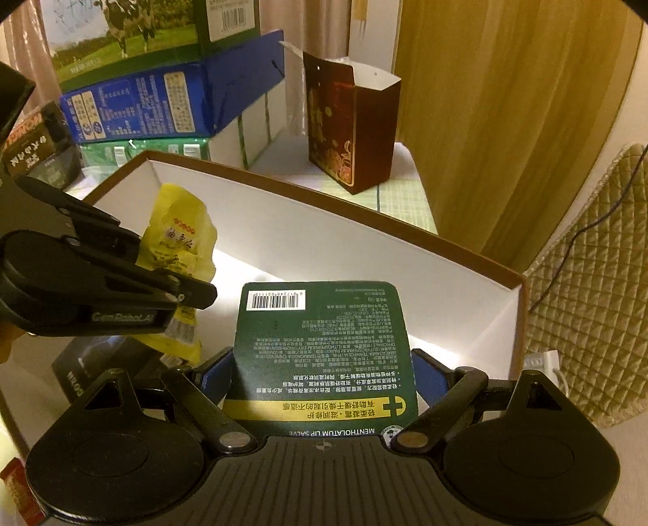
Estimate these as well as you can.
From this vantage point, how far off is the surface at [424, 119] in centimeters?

42.7 centimeters

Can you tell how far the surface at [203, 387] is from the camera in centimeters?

8.7 centimeters

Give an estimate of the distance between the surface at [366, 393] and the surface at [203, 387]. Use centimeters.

5.6 centimeters

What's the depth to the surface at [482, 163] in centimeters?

49.5 centimeters

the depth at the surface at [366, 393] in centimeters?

10.2 centimeters

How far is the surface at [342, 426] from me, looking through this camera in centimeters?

9.5 centimeters

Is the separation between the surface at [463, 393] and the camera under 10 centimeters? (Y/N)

Y

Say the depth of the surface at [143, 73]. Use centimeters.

22.3 centimeters

